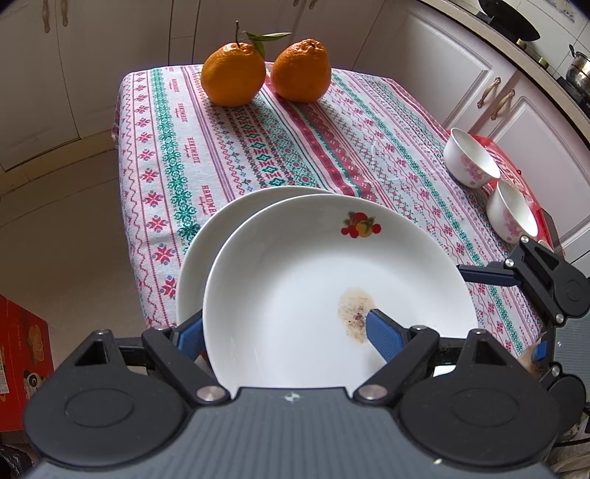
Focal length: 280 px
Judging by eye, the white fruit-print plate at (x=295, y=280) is 17.4 cm from the camera.
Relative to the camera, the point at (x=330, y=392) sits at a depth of 6.1 cm.
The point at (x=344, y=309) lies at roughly 17.4 cm from the camera.
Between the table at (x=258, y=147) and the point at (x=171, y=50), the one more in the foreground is the table at (x=258, y=147).
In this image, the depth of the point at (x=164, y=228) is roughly 20.5 cm.
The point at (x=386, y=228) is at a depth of 18.8 cm.
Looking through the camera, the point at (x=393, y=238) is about 18.9 cm away.
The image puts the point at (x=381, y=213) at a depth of 18.6 cm.
